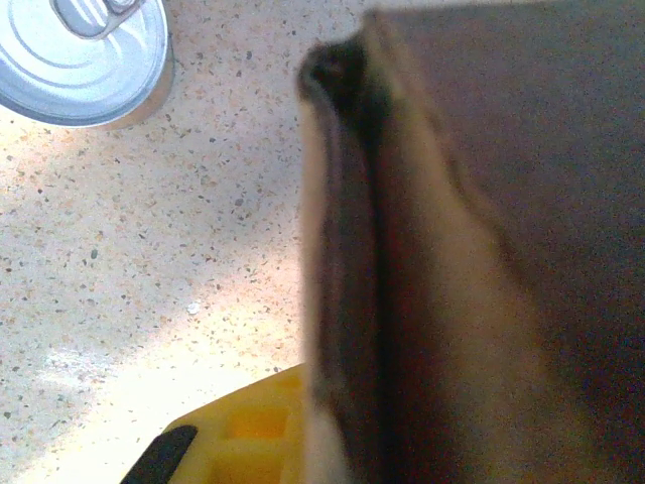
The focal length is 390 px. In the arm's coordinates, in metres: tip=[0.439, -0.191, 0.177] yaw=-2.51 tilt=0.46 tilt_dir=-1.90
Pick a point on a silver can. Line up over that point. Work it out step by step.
Silver can: pixel (86, 51)
Spot straight below the gripper: (230, 243)
Offset right in the picture ≈ -0.058 m
Offset up in the picture ≈ 0.091 m
Picture right, in the arm's axes = (cos(yaw), sin(yaw)) = (cos(-2.51), sin(-2.51)) = (-0.807, -0.590)
Picture up, in the arm's axes = (-sin(yaw), cos(yaw)) = (0.590, -0.807)
Move = offset right × picture right + offset up × picture up = -0.058 × (-0.807, -0.590) + 0.091 × (0.590, -0.807) = (0.100, -0.039) m
Goal = tip + move = (0.439, -0.191) + (0.100, -0.039) = (0.539, -0.230) m
Length of the move = √(0.100² + (-0.039)²) = 0.107 m
Lined up before moving (within 0.02 m)? 0.107 ≥ 0.02, so no
